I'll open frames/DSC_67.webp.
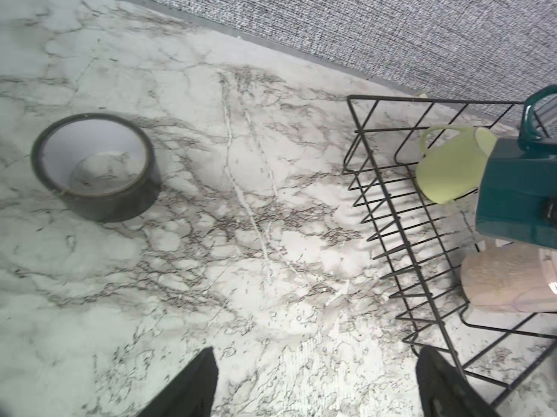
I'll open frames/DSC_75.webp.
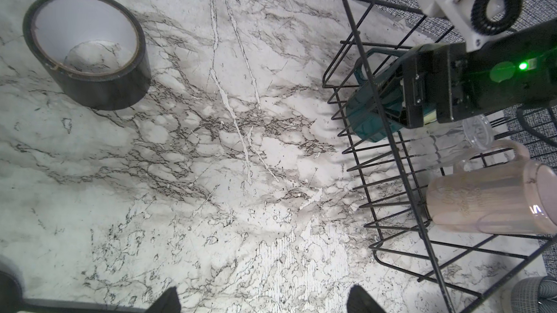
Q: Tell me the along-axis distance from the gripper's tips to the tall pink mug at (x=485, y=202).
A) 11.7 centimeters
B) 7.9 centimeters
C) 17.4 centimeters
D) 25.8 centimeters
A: C
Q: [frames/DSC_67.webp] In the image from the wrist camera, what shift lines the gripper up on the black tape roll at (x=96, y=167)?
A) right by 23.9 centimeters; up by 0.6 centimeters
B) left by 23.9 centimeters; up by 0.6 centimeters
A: B
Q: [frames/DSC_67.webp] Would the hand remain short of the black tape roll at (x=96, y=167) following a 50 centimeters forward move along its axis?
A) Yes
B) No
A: B
